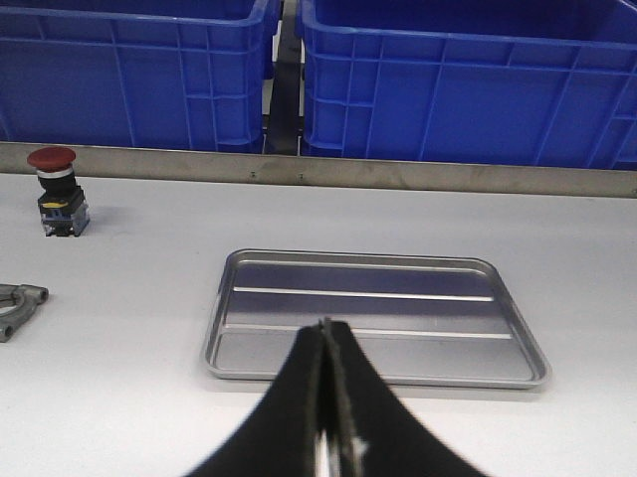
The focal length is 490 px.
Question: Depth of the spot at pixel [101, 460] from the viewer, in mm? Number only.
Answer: 269

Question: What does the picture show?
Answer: A shallow metal tray sits on a white table, with blue bins behind it, a small dark object with a red top and a grey metallic object to the left, and a blurry dark gripper in the foreground.

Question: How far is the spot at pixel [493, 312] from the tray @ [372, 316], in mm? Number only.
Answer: 98

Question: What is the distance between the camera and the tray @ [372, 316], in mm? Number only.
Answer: 380

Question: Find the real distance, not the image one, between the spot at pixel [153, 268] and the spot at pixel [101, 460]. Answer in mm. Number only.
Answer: 180

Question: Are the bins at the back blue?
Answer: Yes, they are blue.

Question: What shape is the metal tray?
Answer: It is rectangular with rounded corners.

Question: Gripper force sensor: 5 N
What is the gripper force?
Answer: The gripper force is 5 N.

